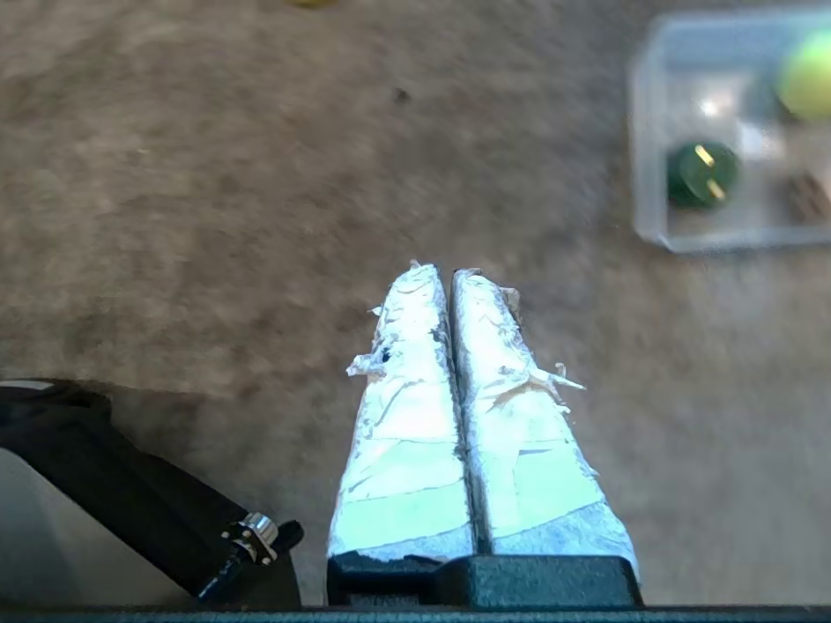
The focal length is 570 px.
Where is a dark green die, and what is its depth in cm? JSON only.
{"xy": [701, 174], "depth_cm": 47.6}
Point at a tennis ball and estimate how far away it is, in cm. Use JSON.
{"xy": [826, 74], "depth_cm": 46.7}
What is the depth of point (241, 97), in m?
0.525
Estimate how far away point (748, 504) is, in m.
0.568
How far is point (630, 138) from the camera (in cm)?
52.5
